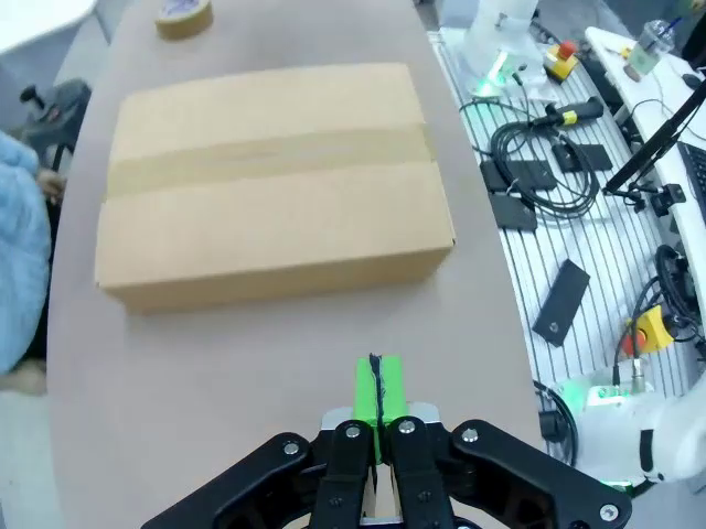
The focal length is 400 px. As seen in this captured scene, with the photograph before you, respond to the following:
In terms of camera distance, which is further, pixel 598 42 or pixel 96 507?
pixel 598 42

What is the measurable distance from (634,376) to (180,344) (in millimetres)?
663

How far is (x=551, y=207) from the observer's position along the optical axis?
2.130ft

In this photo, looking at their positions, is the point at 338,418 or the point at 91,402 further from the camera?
the point at 91,402

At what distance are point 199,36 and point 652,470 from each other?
37.71 inches

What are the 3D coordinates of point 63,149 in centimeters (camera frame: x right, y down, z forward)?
(-114.0, -47.5, 124.5)

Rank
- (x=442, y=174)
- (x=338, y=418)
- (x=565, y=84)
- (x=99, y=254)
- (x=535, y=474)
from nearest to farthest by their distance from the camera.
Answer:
(x=535, y=474) → (x=338, y=418) → (x=99, y=254) → (x=442, y=174) → (x=565, y=84)

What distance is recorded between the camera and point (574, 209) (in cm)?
65.3

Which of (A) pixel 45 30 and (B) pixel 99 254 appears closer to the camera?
(B) pixel 99 254

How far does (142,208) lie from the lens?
35.6 centimetres

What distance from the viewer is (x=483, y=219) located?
1.621 ft

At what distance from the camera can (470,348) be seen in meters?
0.438

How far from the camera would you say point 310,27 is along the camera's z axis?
0.610m

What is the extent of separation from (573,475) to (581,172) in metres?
0.813

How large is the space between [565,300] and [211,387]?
1.826ft

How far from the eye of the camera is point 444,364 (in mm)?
430

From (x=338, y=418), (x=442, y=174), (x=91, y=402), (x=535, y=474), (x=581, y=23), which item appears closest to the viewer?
(x=535, y=474)

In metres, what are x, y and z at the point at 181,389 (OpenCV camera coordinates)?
(-0.186, 0.132, 0.399)

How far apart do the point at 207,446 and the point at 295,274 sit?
8.33 inches

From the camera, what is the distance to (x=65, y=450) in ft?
1.169

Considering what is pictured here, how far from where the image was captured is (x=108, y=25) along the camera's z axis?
2.985ft

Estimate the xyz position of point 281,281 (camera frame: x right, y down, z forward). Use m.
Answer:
(-0.067, 0.012, 0.386)

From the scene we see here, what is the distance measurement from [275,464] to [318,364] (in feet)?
1.095
